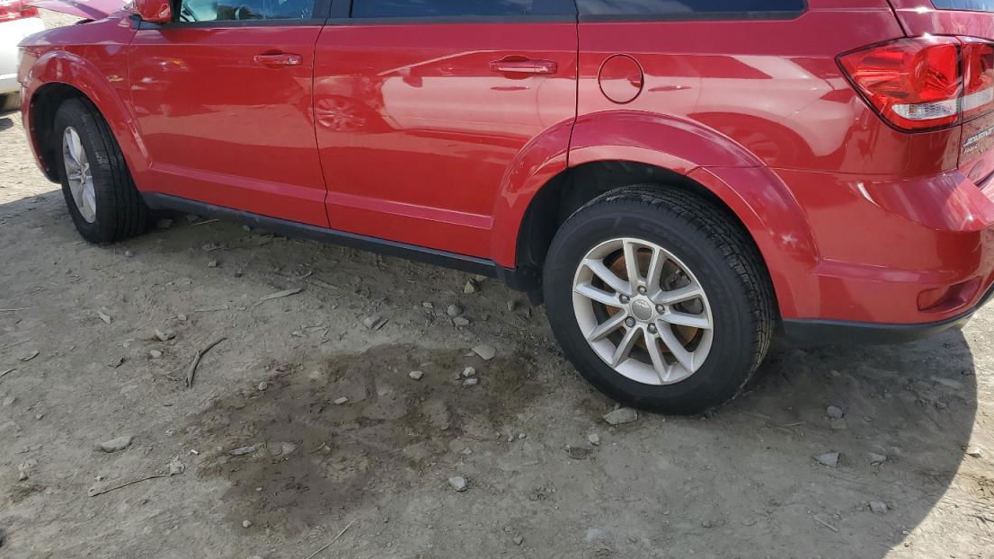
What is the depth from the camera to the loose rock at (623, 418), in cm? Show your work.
Edge pixels: (603, 419), (638, 413)
Real size across the view: about 12.7 cm
Size in pixels = sqrt((638 - 603)^2 + (419 - 413)^2) = 36 px
Focal length: about 850 px
Depth = focal length * real size / size in pixels = 850 * 12.7 / 36 = 299.9 cm
